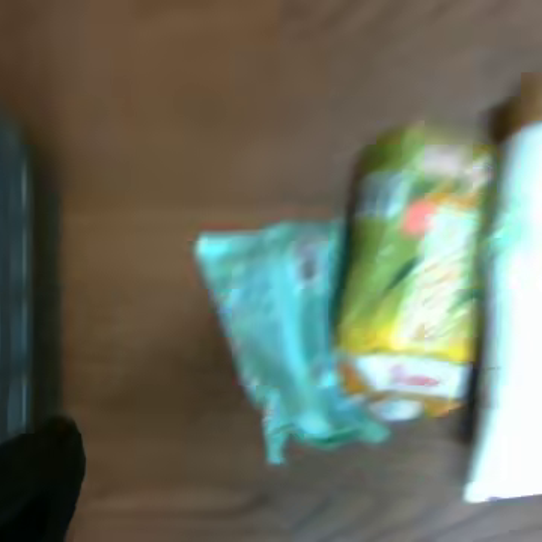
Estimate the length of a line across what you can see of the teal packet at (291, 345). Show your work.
Real span ≈ 11.8 cm
Opposite edges: (266, 229), (313, 446)
Span in pixels = √((313 − 266)² + (446 − 229)²) = 222 px
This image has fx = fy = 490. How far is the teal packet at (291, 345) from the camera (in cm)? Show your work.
Distance = focal length × real span / span in pixels = 490 × 11.8 / 222 = 26.0 cm
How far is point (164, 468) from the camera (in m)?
0.285
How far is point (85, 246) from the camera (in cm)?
29.2
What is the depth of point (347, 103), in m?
0.280
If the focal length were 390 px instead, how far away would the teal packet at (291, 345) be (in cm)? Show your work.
Distance = focal length × real span / span in pixels = 390 × 11.8 / 222 = 20.7 cm
